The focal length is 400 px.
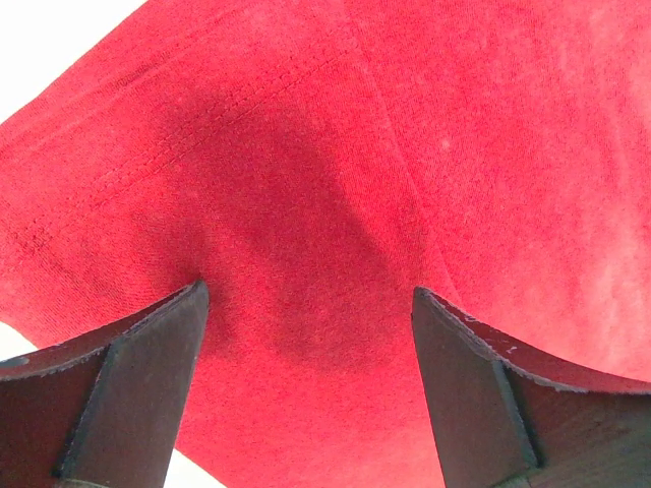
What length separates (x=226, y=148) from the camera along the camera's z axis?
0.438 ft

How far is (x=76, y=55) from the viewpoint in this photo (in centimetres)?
11.4

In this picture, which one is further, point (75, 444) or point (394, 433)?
point (394, 433)

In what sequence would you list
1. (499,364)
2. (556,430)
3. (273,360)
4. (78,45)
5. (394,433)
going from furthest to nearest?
(394,433) > (273,360) > (78,45) > (499,364) > (556,430)

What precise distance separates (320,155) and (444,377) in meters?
0.08

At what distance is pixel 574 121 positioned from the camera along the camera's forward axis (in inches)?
6.11

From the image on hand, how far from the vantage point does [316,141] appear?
0.14 m

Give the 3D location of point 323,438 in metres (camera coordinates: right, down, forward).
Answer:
(0.000, 0.097, 0.201)

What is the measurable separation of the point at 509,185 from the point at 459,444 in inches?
4.19

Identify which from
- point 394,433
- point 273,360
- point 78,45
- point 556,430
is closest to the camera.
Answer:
point 556,430

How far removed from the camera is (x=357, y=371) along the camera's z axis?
0.612 ft

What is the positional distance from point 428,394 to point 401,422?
0.09 m

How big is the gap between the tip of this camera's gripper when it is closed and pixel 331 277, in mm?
16

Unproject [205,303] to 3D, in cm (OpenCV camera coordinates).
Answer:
(-4.4, 2.1, 14.7)

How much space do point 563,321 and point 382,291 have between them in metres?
0.10

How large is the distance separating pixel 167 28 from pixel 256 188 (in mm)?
55

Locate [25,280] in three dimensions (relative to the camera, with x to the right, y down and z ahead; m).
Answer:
(-0.105, 0.012, 0.138)

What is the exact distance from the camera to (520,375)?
0.225 feet

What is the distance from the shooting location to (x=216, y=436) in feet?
0.61

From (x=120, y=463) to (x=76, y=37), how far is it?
4.49 inches

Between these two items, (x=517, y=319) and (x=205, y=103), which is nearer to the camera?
(x=205, y=103)

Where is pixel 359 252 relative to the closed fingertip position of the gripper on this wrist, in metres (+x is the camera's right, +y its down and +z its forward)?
(0.020, -0.015, 0.011)

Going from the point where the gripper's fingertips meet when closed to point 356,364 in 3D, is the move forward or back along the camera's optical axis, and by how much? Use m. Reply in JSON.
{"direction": "forward", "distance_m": 0.035}

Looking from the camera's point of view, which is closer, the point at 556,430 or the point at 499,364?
the point at 556,430

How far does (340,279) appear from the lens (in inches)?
6.43

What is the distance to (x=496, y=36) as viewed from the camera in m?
0.14

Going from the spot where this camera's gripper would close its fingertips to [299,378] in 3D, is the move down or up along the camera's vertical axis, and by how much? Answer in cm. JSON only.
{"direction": "down", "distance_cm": 4.3}
